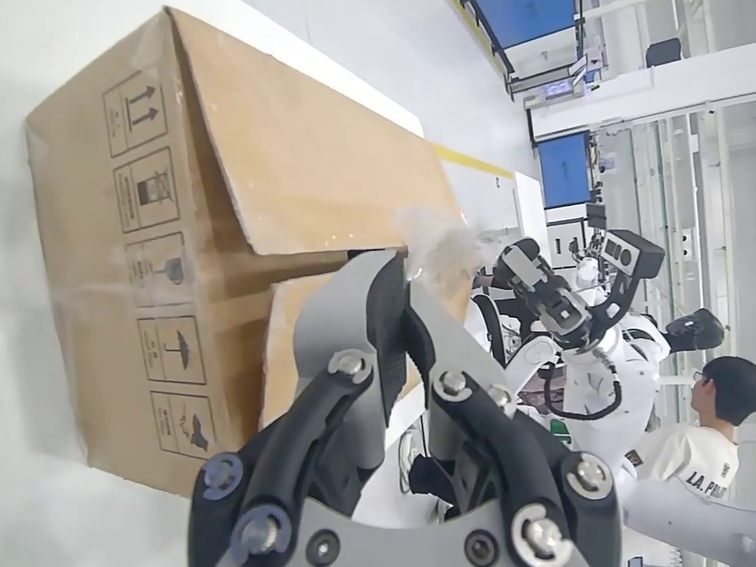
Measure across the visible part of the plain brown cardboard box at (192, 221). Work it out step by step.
Physical size ≈ 24.3 cm
Edge pixels: (65, 364), (317, 82)
Apparent size = √((317 − 65)² + (364 − 82)²) = 378 px
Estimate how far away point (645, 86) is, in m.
6.043
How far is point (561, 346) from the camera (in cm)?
45.2
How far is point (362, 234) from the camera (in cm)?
23.0
